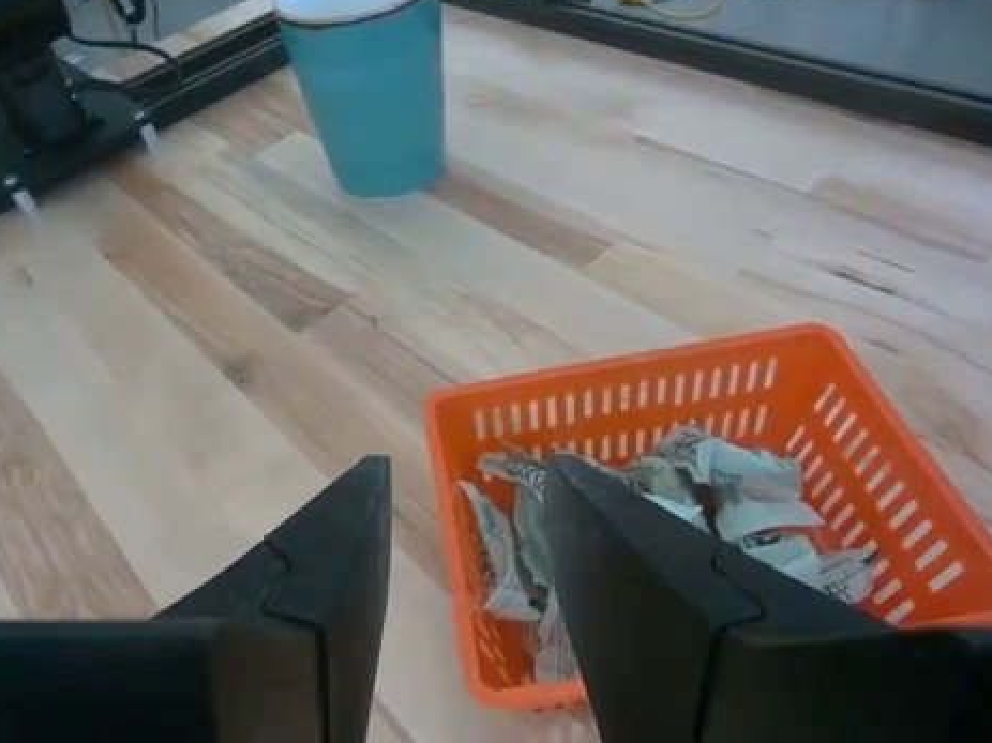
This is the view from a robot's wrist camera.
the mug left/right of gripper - Left.
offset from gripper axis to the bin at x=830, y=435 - Right: 0.147 m / down: 0.059 m.
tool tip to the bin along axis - 0.135 m.
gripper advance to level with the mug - 0.330 m.
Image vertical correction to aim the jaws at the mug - Up.
